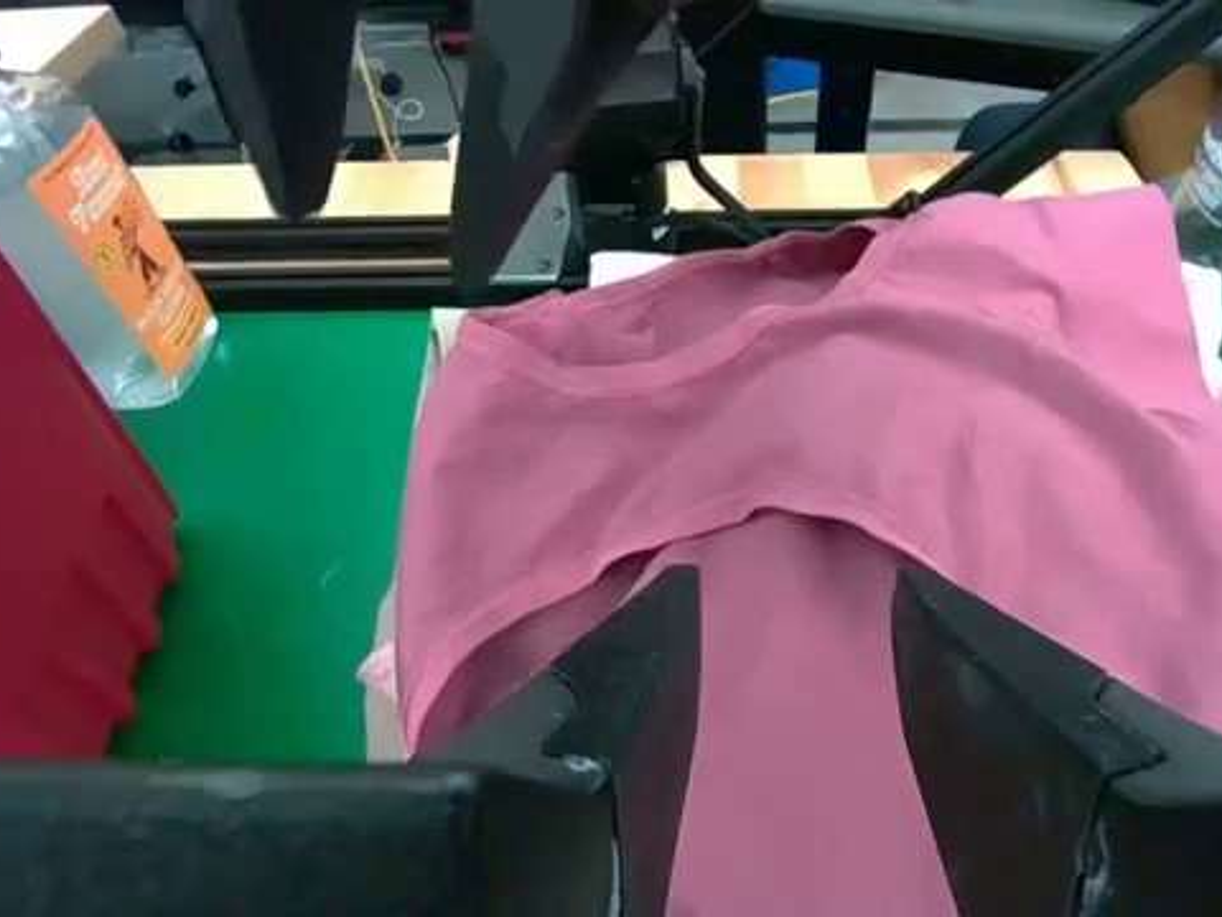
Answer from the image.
So how long's the orange label, in centimeters? Answer in JSON.

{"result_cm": 11.0}

